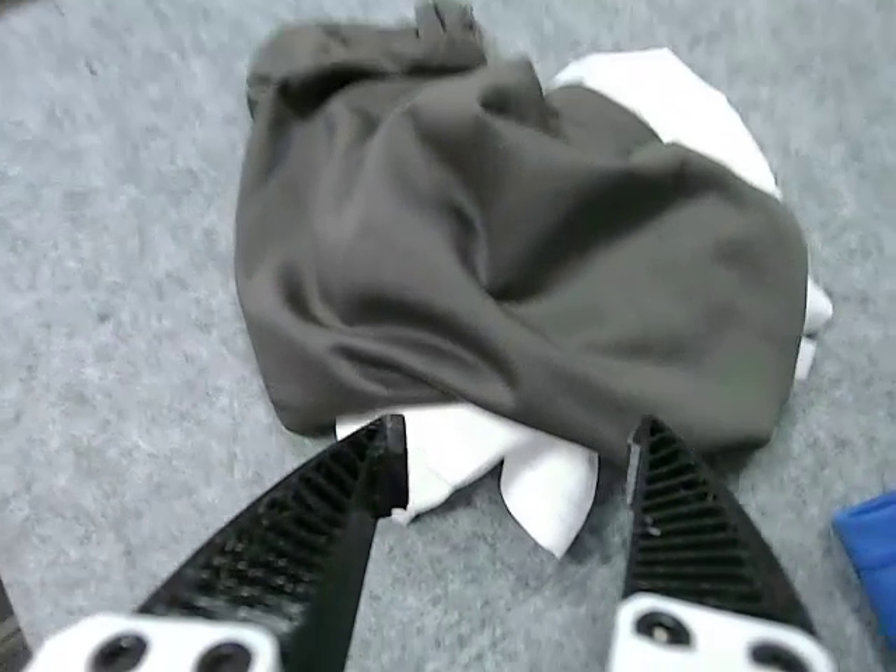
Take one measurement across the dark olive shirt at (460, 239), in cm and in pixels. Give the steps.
Physical size ~ 23.8 cm
Edge pixels: (235, 220), (807, 270)
Size in the image = sqrt((807 - 235)**2 + (270 - 220)**2) = 574 px
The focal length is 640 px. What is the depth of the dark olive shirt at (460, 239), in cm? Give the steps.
Distance from the camera = focal length * physical size / size in the image = 640 * 23.8 / 574 = 26.5 cm
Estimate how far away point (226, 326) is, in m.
0.290
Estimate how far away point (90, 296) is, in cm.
30.4
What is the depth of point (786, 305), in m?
0.238
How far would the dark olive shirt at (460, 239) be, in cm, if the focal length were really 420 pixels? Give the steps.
Distance from the camera = focal length * physical size / size in the image = 420 * 23.8 / 574 = 17.4 cm
